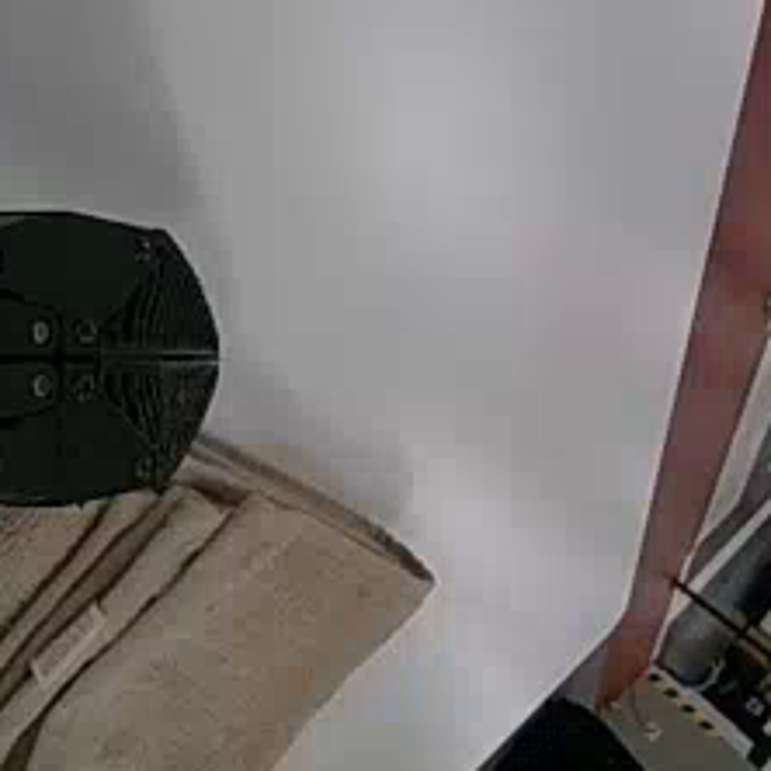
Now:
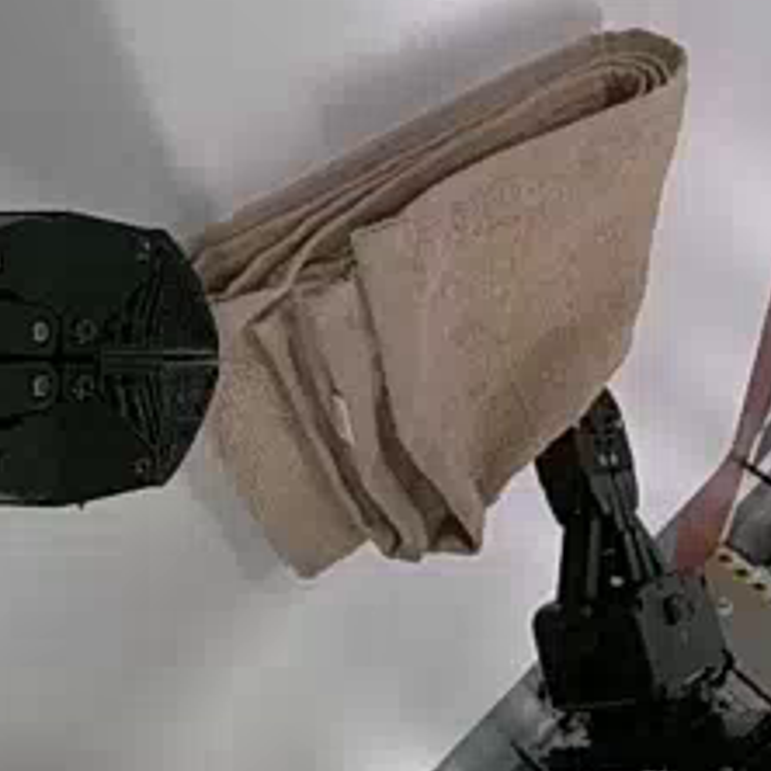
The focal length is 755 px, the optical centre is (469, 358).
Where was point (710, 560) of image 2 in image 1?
[639, 680]
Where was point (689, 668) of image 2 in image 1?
out of view
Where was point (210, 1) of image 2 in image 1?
hidden
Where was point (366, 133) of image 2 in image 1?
hidden
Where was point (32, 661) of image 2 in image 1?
out of view
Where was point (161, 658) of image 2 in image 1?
out of view
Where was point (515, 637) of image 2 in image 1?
out of view
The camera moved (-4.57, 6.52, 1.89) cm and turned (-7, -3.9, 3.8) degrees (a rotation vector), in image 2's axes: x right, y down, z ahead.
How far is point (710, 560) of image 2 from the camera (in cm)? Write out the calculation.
In image 1: (639, 680)
Lens distortion: small
Without the rotation = (639, 680) rotated by (7, 3.9, -3.8) degrees = (703, 568)
Shift in y = 568 - 560 = 8 px, too small to triangulate
Estimated depth: about 624.9 cm
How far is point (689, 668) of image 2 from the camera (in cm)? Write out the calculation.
In image 1: out of view, so can't triangulate
Estimated depth: about 34.0 cm
